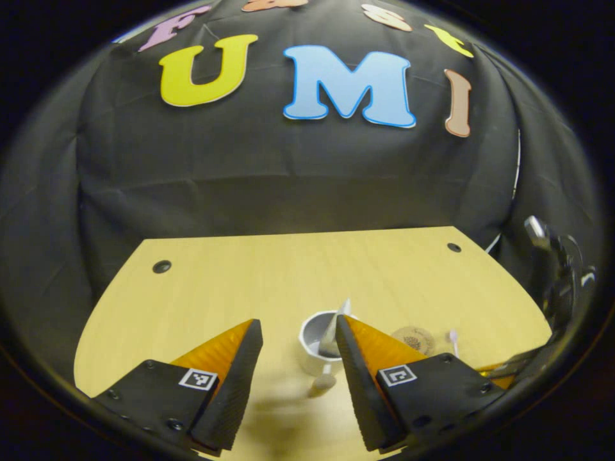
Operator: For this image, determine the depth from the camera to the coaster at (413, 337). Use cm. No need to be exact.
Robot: 31 cm
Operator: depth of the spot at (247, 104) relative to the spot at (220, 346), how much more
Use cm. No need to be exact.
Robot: 42 cm
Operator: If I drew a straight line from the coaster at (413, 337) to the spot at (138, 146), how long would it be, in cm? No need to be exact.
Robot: 103 cm
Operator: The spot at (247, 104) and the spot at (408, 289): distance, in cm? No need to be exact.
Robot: 77 cm
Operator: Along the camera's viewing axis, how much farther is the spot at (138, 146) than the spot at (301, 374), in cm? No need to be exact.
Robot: 24 cm
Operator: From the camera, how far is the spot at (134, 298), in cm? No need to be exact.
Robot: 33 cm
